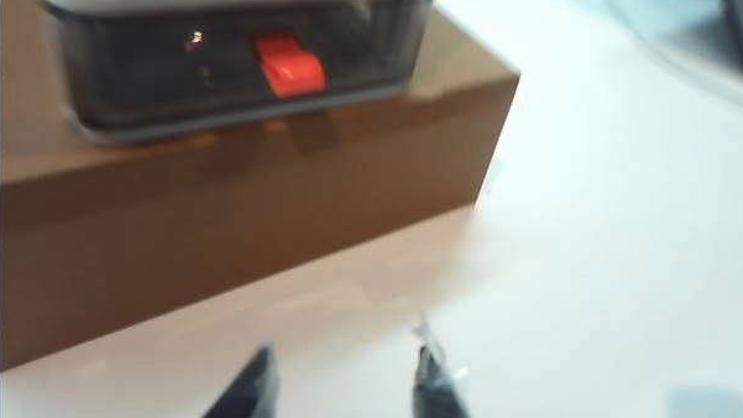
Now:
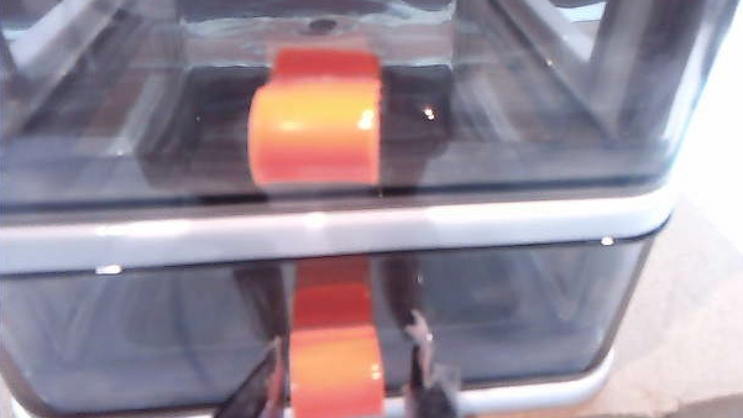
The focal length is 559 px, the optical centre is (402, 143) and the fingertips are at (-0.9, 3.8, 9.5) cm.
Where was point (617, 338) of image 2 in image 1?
[417, 61]
